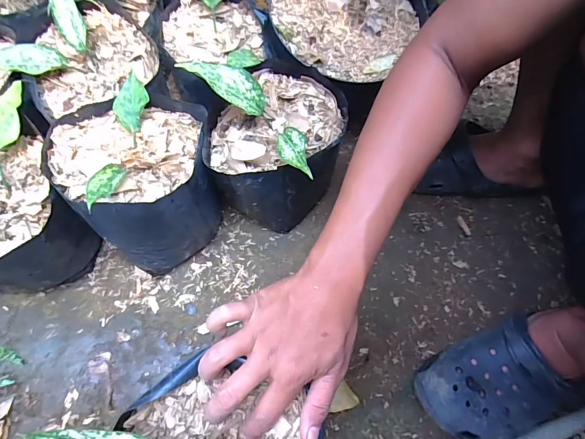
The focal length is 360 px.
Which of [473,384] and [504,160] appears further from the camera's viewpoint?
[504,160]

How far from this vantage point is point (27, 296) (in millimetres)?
472

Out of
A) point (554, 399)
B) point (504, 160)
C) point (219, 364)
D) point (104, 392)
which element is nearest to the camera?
point (219, 364)

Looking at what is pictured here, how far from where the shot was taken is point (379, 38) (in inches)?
18.98

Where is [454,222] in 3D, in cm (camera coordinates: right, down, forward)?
(24.8, 0.4, 54.9)

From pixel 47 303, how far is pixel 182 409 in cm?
28.2

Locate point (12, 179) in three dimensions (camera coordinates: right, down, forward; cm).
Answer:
(-30.5, -4.4, 38.9)

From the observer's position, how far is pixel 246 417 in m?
0.32

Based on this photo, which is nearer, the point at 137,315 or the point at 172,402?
the point at 172,402

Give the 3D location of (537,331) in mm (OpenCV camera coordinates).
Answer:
(311, 143, 454)

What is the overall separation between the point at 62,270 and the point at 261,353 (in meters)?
0.30

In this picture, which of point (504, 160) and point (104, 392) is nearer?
point (104, 392)

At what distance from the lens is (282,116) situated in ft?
1.42

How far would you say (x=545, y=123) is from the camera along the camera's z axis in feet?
1.41

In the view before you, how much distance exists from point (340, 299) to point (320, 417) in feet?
0.32

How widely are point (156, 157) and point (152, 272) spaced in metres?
0.16

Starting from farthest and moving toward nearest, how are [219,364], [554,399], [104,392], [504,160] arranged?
[504,160] → [104,392] → [554,399] → [219,364]

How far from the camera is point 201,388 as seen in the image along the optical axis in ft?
1.03

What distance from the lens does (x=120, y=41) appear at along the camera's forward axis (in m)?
0.46

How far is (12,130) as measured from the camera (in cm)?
37.8

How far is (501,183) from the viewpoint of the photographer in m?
0.51

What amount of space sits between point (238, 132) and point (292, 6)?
205 mm

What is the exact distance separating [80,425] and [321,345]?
33.6 centimetres
